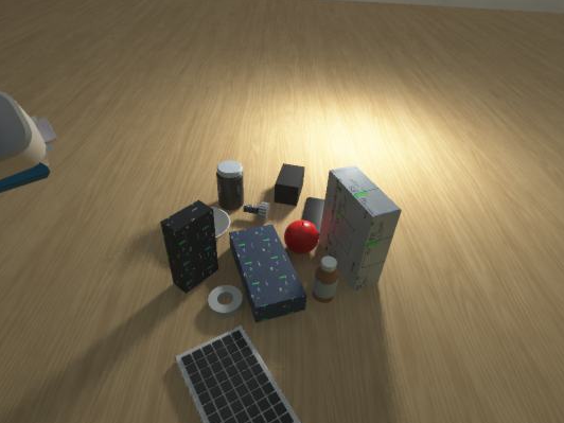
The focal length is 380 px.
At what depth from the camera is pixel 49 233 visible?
891 mm

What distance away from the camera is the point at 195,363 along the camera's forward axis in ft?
2.107

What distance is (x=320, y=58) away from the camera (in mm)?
2012

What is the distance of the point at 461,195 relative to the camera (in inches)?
43.05

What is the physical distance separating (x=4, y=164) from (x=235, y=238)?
0.548 metres

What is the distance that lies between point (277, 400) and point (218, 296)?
0.237 metres

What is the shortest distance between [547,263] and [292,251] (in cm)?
61.2

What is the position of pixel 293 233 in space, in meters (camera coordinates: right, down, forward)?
(0.025, 0.050, 0.836)

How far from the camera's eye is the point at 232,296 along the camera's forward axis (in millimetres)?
754

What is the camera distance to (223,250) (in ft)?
2.867

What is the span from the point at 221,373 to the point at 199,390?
1.66 inches

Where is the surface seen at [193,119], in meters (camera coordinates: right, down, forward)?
(-0.325, -0.338, 1.389)

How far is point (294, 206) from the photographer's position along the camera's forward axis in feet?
3.336

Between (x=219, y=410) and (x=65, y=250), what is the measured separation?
20.70 inches

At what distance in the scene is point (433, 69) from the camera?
197.0 centimetres

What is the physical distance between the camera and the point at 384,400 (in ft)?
2.038

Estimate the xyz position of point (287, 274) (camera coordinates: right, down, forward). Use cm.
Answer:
(1.2, 12.8, 76.4)
